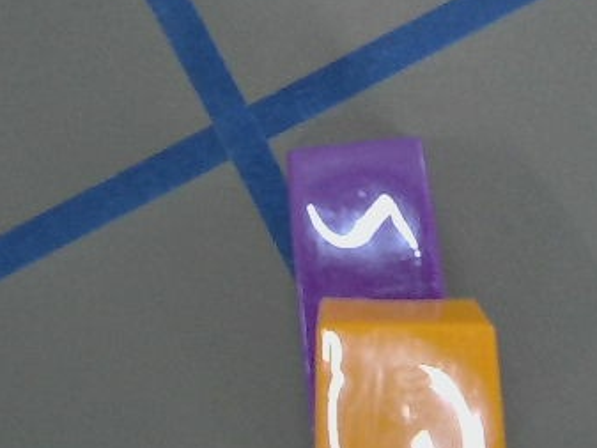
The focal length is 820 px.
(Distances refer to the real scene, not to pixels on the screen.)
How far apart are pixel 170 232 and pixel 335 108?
52mm

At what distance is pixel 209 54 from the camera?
0.206m

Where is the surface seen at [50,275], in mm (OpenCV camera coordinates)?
(-63, 13, 215)

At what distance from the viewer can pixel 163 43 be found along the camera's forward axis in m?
0.206

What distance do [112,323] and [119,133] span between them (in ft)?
0.159

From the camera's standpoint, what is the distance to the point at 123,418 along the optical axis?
217 mm

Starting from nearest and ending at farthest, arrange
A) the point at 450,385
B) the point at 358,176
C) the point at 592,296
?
1. the point at 450,385
2. the point at 358,176
3. the point at 592,296

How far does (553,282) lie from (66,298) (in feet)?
0.404

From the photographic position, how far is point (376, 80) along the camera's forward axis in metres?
0.202

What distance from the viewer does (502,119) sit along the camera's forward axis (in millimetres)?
201

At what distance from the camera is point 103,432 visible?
0.714 feet

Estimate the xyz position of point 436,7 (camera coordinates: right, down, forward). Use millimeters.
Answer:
(34, -54, 199)

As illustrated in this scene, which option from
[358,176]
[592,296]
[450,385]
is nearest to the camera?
[450,385]

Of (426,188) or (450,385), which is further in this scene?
(426,188)

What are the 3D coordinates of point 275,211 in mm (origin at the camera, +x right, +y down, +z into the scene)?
(-6, -3, 208)

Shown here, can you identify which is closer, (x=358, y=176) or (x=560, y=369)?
(x=358, y=176)

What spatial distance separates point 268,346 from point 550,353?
0.071m

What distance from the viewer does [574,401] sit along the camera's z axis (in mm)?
206

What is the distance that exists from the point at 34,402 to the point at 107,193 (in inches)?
2.23

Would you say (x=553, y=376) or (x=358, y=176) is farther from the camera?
(x=553, y=376)

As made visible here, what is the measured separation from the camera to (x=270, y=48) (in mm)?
204

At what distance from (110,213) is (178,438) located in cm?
6.0

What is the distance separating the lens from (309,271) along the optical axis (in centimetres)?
18.0
